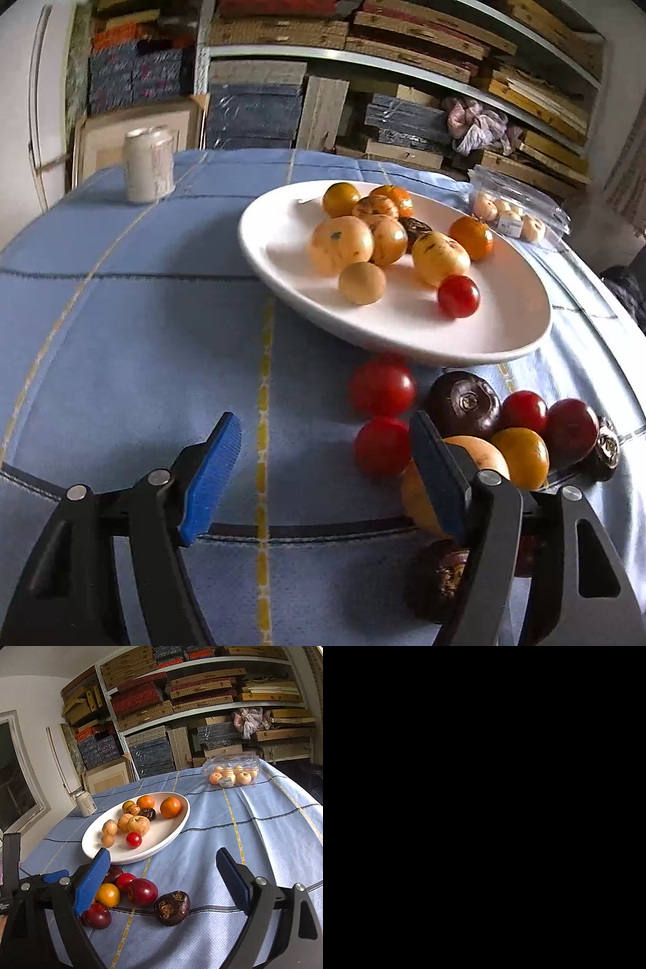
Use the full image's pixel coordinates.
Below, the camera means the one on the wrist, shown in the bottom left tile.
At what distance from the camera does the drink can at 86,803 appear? About 51.7 cm.
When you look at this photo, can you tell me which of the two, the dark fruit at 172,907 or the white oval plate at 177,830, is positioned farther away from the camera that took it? The white oval plate is farther.
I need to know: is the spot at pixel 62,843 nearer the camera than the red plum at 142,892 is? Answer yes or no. no
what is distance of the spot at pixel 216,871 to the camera Its depth is about 19.4 cm.
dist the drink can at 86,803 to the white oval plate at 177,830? Around 41.0 cm, point to point.
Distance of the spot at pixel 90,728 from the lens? 143.4 cm.
